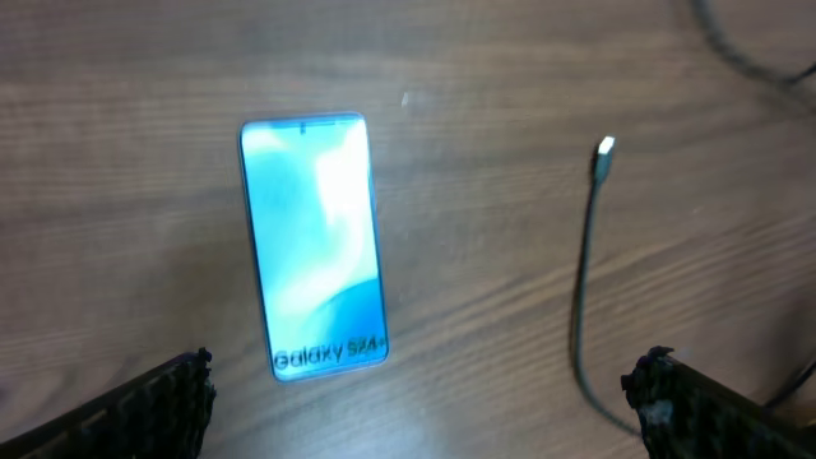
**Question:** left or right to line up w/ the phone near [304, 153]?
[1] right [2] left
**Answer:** 2

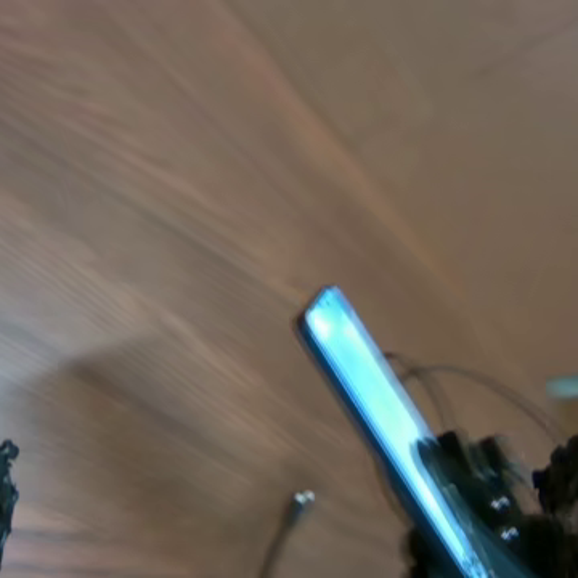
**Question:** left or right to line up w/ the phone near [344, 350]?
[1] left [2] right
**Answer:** 2

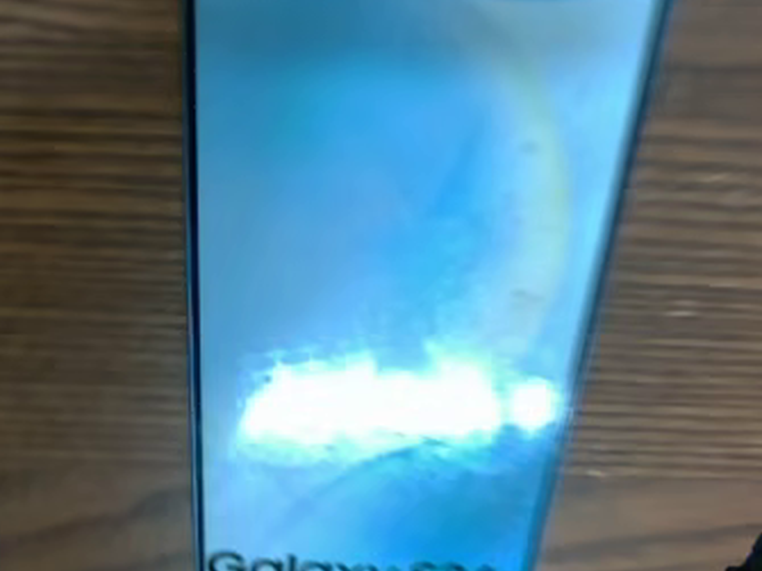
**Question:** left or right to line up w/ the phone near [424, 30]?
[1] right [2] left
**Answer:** 1

